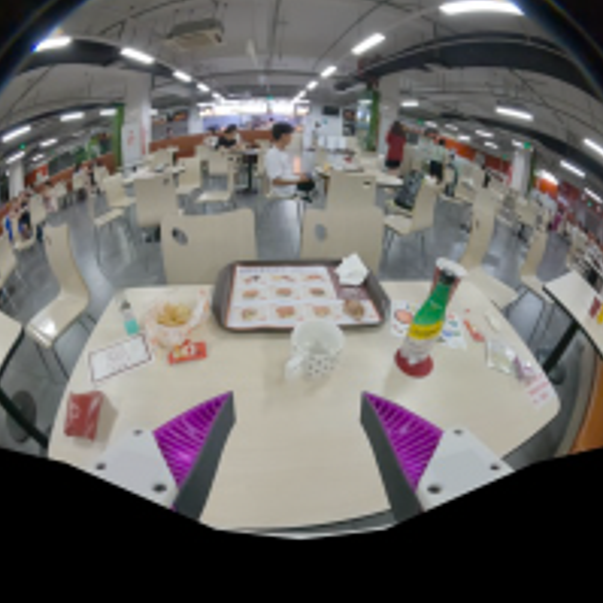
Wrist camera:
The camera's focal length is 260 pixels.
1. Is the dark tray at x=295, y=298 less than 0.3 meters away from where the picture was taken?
no
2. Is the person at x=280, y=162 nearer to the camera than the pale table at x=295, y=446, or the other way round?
The pale table, it seems.
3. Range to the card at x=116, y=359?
45.5 centimeters, roughly.
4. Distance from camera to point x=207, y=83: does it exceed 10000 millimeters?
no
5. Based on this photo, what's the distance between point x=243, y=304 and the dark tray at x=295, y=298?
They're about 12.8 centimeters apart.
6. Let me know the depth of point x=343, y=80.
The camera is 532.5 centimeters from point x=343, y=80.
